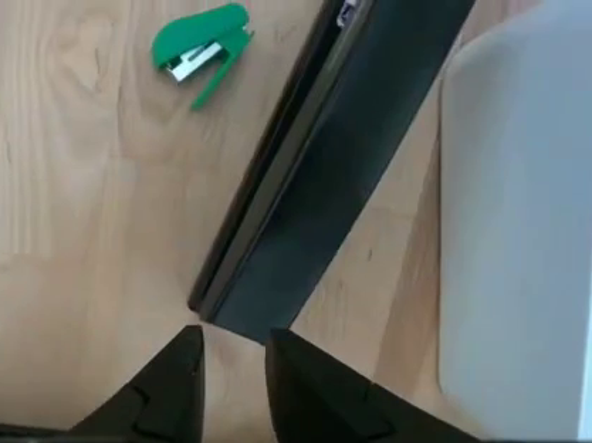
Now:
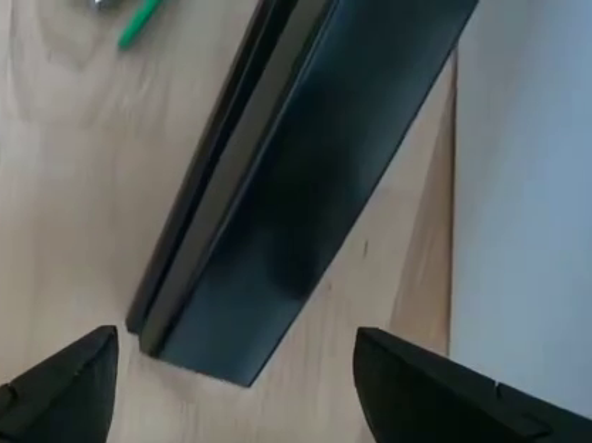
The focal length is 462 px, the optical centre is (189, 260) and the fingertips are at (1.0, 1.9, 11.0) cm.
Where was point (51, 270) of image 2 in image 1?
[137, 262]
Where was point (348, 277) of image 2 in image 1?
[354, 276]
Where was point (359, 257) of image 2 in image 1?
[365, 260]
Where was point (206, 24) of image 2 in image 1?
[252, 93]
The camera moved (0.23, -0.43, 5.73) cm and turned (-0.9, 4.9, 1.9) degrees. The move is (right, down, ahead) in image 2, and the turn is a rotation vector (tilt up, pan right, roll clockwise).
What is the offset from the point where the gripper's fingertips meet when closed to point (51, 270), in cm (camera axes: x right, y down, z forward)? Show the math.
In image 1: (137, 262)
Lens distortion: small
Without the rotation = (137, 262) rotated by (0.9, -4.9, -1.9) degrees = (96, 257)
Shift in x = 96 − 51 = 45 px
Pixels from centre = 96 − 189 = -93 px
Depth = (focal length × move right − pixels from centre × move ahead) ÷ shift = (462 × 0.23 − (-93) × 5.73) ÷ 45 = (106.26 − (-532.89)) ÷ 45 = 639.15 ÷ 45 = 14.2 cm
Right of the camera = (x − centre x) × depth ÷ focal length = (51 − 189) × 14.2 ÷ 462 = -4.2 cm
Down from the camera = (y − centre y) × depth ÷ focal length = (270 − 260) × 14.2 ÷ 462 = 0.3 cm
From the fingertips = (right, down, depth) − fingertips = (-4.2, 0.3, 14.2) − (1.0, 1.9, 11.0) = (-5.2, -1.6, 3.2) cm
Between the fingers? no
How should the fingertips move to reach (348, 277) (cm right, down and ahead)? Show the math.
In image 1: (354, 276)
Lens distortion: small
Without the rotation = (354, 276) rotated by (0.9, -4.9, -1.9) degrees = (311, 264)
Shift in x = 311 − 348 = -37 px
Pixels from centre = 311 − 189 = 122 px
Depth = (focal length × move right − pixels from centre × move ahead) ÷ shift = (462 × 0.23 − 122 × 5.73) ÷ (-37) = (106.26 − 699.06) ÷ (-37) = -592.8 ÷ (-37) = 16.0 cm
Right of the camera = (x − centre x) × depth ÷ focal length = (348 − 189) × 16.0 ÷ 462 = 5.5 cm
Down from the camera = (y − centre y) × depth ÷ focal length = (277 − 260) × 16.0 ÷ 462 = 0.6 cm
From the fingertips = (right, down, depth) − fingertips = (5.5, 0.6, 16.0) − (1.0, 1.9, 11.0) = (4.5, -1.3, 5.0) cm
Between the fingers? no
